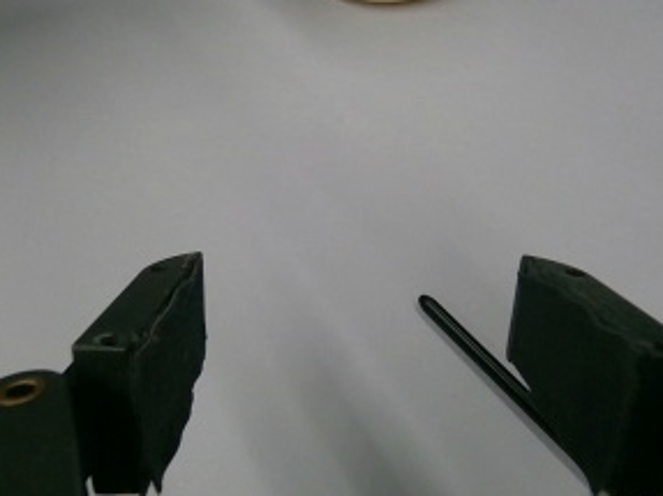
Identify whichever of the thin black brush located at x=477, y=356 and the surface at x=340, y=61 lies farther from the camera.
The surface at x=340, y=61
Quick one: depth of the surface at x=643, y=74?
About 24.6 cm
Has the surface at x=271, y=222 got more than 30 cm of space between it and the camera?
No
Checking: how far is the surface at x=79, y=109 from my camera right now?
About 25.8 cm
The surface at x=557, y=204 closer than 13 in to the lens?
Yes
